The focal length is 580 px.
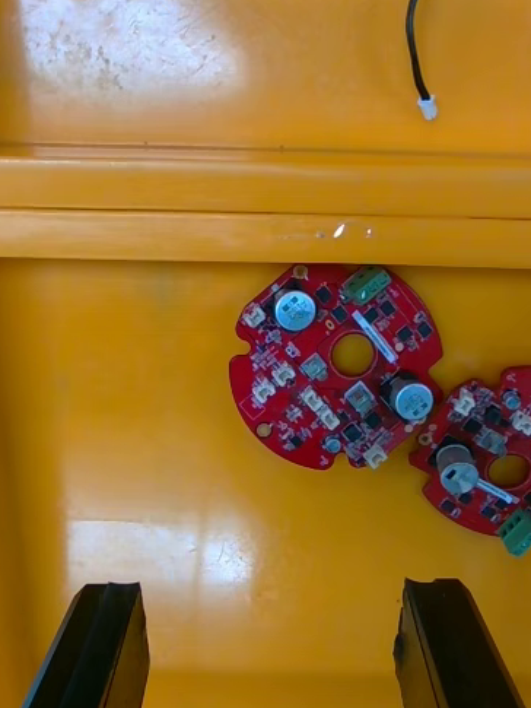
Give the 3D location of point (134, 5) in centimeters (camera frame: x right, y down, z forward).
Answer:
(-5.0, -13.4, 21.4)

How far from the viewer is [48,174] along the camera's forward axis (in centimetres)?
17.3

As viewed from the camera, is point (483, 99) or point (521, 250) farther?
point (483, 99)

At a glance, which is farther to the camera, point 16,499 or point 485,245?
point 16,499

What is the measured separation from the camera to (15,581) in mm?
291

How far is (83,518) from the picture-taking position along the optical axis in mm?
285

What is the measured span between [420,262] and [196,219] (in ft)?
0.23

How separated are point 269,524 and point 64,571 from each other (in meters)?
0.11

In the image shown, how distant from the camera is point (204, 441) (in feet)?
0.88

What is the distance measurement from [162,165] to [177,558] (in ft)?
0.65

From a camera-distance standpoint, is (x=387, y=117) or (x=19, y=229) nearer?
(x=19, y=229)

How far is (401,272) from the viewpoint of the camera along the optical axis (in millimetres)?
243

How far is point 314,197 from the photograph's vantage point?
0.17 m

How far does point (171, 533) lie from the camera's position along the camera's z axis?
0.29m

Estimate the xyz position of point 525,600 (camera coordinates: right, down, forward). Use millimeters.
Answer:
(134, 127, 295)

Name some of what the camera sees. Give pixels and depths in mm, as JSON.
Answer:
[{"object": "yellow bin", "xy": [86, 432], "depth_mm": 270}]

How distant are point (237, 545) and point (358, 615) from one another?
0.246 feet

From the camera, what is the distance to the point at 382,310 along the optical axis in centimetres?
24.3
